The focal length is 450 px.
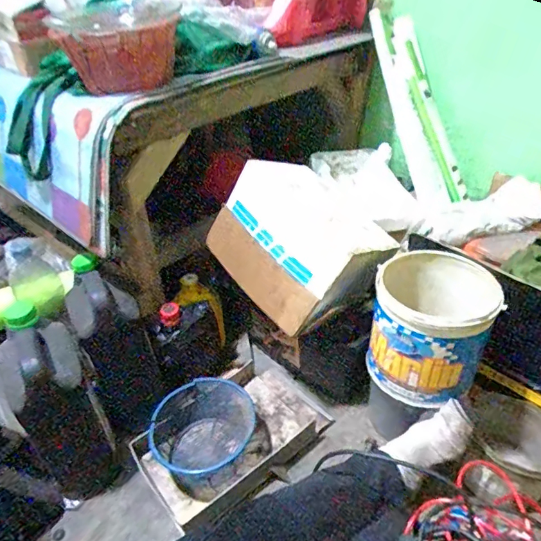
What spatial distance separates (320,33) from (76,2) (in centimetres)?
47.8

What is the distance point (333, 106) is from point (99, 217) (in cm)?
58.6

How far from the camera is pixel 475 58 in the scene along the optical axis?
0.941m

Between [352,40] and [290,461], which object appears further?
[352,40]

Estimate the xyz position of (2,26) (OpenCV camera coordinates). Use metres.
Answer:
(-0.435, -0.395, 0.721)

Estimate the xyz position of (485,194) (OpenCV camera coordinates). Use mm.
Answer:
(502, -178, 1048)

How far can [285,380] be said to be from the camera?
95.7 cm

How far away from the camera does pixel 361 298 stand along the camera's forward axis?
0.864m

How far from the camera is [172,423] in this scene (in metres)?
0.853

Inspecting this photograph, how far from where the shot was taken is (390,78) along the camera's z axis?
0.947m

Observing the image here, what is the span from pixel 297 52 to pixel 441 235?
46.1cm

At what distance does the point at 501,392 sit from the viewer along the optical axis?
746 mm

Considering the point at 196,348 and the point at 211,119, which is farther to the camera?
the point at 196,348

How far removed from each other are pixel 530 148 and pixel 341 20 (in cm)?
48.1

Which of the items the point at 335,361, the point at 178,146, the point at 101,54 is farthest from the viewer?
the point at 335,361

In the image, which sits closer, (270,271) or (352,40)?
(270,271)

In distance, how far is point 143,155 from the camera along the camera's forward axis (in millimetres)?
722

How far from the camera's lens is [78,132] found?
0.685 m

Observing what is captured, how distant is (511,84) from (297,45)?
453 mm

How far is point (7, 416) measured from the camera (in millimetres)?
693

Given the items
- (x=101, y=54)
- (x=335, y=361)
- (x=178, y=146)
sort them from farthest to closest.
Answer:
(x=335, y=361), (x=178, y=146), (x=101, y=54)

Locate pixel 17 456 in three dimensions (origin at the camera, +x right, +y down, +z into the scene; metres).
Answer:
(-0.423, 0.310, 0.737)

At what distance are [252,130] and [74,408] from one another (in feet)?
2.007
